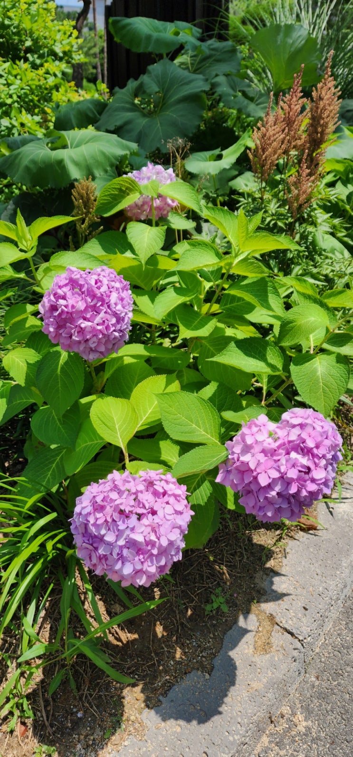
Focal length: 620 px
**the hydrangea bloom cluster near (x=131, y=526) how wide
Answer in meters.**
roughly 0.166 meters

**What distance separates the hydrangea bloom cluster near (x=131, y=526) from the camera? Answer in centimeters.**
roughly 82.5 centimeters

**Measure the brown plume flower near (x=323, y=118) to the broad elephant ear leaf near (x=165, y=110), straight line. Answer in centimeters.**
roughly 70.3 centimeters

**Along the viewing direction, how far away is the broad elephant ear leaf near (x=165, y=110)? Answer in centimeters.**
roughly 186.7 centimeters

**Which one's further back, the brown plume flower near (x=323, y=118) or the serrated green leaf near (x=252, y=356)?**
the brown plume flower

